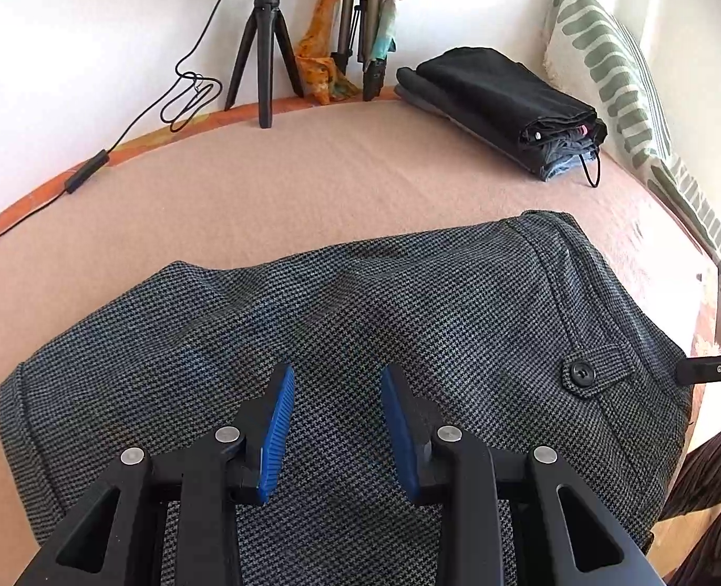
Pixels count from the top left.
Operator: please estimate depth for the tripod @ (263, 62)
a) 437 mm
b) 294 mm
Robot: b
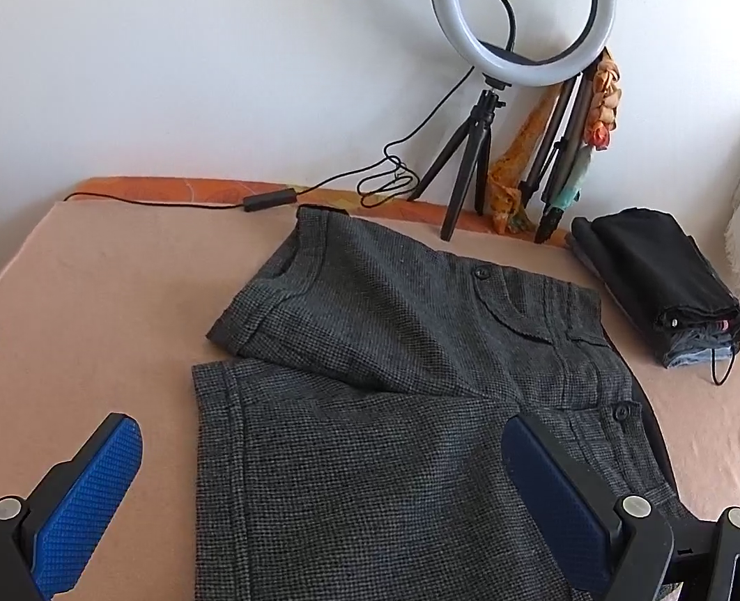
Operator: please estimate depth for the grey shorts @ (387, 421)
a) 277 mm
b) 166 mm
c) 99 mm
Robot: a
